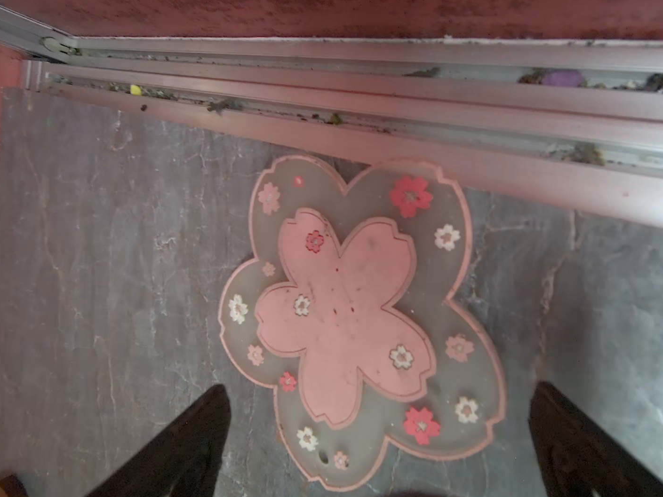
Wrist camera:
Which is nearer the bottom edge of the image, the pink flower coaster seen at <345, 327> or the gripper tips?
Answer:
The gripper tips.
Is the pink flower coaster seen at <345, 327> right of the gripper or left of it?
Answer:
Left.
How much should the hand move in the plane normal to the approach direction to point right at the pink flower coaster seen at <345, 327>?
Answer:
1.3 cm to the left, then 2.4 cm down.
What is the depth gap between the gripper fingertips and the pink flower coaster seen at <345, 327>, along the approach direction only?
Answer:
5.5 cm.
